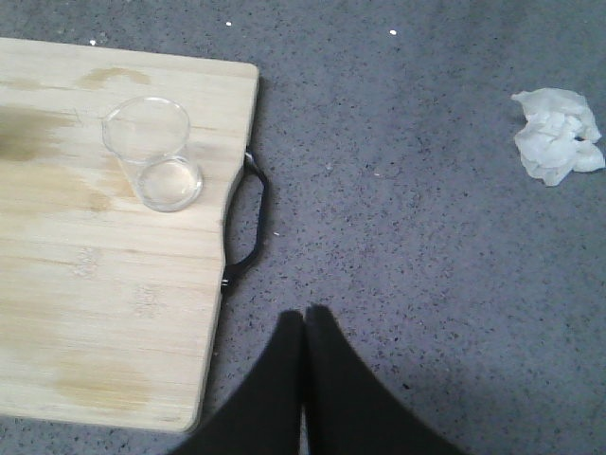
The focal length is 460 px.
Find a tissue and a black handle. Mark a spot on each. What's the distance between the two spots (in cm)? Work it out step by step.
Tissue: at (559, 136), depth ≈ 36.2 cm
Black handle: at (234, 270), depth ≈ 29.9 cm
Difference in the image plane ≈ 26.1 cm
Depth difference = 36.2 - 29.9 = 6.3 cm
Straight-line distance = √(difference in the image plane² + depth difference²) = √(26.1² + 6.3²) = 26.8 cm
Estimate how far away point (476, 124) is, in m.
0.387
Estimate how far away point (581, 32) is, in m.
0.449
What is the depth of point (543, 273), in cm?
32.4
